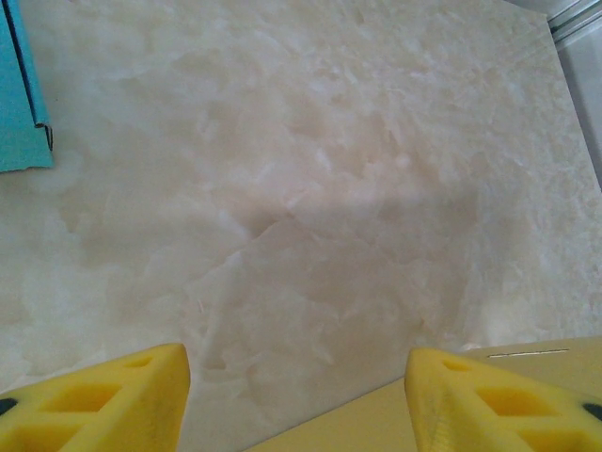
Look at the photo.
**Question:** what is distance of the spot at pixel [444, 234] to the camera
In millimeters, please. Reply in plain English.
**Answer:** In this image, the depth of the spot at pixel [444, 234] is roughly 307 mm.

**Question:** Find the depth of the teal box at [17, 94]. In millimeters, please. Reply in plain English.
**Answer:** The distance from the camera to the teal box at [17, 94] comes out to 151 mm.

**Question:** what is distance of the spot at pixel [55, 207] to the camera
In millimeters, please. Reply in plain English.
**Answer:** From where the picture was taken, the spot at pixel [55, 207] is about 174 mm away.

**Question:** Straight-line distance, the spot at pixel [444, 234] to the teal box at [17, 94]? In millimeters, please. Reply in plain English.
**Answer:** Taking depth into account, the spot at pixel [444, 234] and the teal box at [17, 94] are 292 mm apart.

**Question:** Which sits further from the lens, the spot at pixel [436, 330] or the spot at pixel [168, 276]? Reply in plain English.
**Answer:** Checking the spot at pixel [168, 276] against the spot at pixel [436, 330], the farther from the camera turns out to be the spot at pixel [436, 330].

